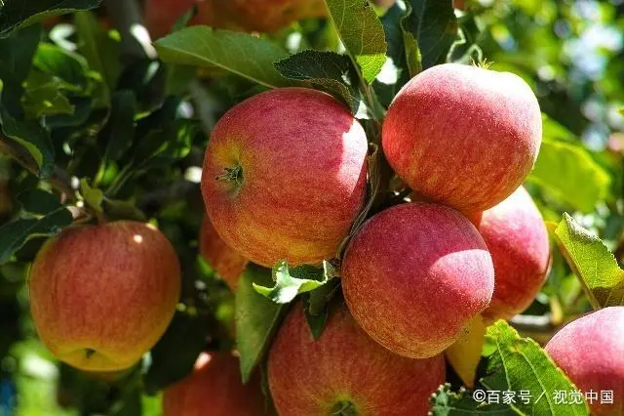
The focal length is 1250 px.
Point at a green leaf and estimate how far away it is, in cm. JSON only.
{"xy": [225, 53], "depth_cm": 59.0}
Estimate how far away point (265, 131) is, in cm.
51.5
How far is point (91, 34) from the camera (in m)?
0.715
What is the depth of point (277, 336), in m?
0.572
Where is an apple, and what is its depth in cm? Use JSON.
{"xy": [285, 176], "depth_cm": 50.5}
